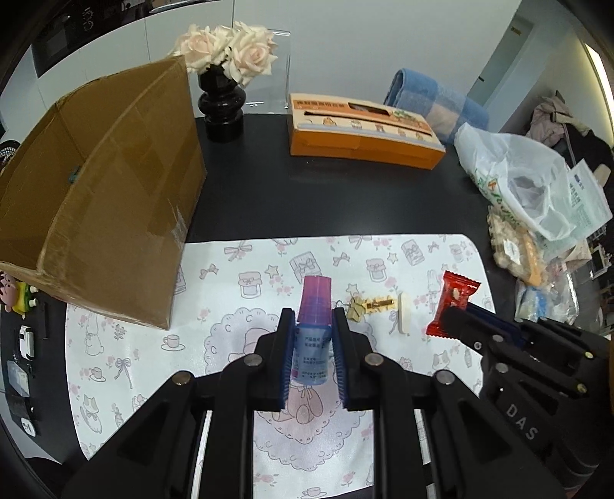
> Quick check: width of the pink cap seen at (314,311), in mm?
16 millimetres
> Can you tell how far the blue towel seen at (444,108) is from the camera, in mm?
566 millimetres
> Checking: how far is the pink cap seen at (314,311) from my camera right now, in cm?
12.5 centimetres
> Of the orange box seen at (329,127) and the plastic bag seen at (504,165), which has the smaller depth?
The orange box
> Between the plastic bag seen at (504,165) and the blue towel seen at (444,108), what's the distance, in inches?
10.7 inches
